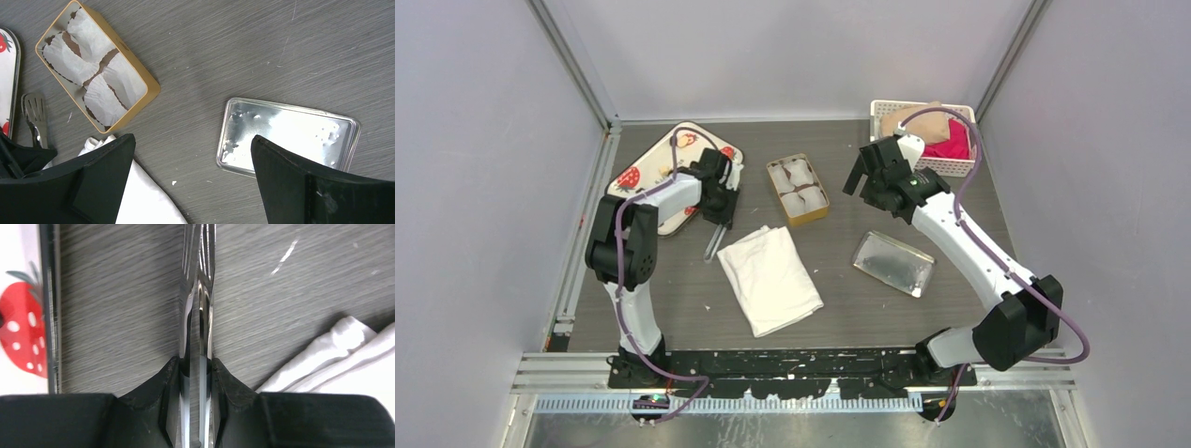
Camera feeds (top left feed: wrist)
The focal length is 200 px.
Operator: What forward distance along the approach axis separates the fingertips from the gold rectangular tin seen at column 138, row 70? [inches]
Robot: Approx. 6.6in
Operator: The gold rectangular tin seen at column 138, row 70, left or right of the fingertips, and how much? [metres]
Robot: Left by 0.082m
